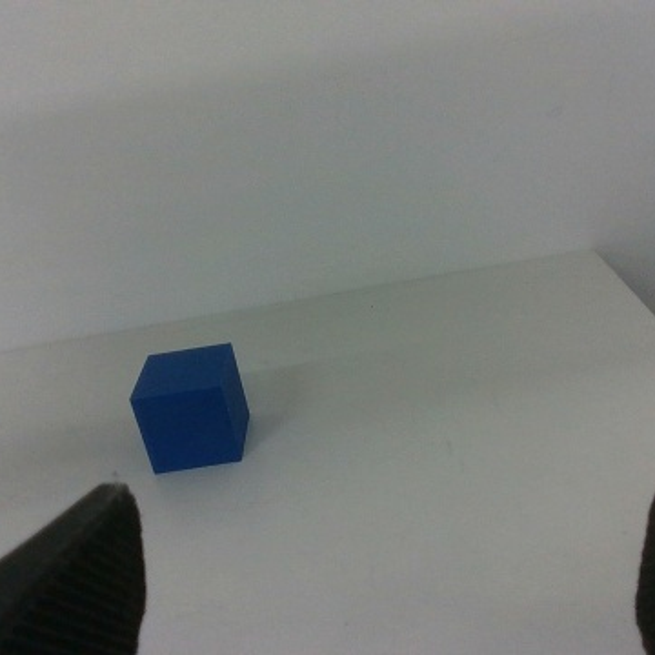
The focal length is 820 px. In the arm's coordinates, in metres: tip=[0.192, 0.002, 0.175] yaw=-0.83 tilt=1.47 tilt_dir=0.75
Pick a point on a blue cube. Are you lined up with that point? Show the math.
Blue cube: pixel (190, 408)
Spot straight below the gripper: below the image
Offset right in the image ≈ -0.112 m
Offset up in the image ≈ 0.289 m
Image right, in the arm's axes = (cos(yaw), sin(yaw)) = (cos(-0.83), sin(-0.83)) = (0.675, -0.738)
Image up, in the arm's axes = (-sin(yaw), cos(yaw)) = (0.738, 0.675)
Move = offset right · image right + offset up · image up = -0.112 · (0.675, -0.738) + 0.289 · (0.738, 0.675) = (0.138, 0.278) m
Goal = tip + move = (0.192, 0.002) + (0.138, 0.278) = (0.330, 0.280) m
Length of the move = √(0.138² + 0.278²) = 0.310 m
Lined up (within 0.02 m)? 0.310 ≥ 0.02, so no
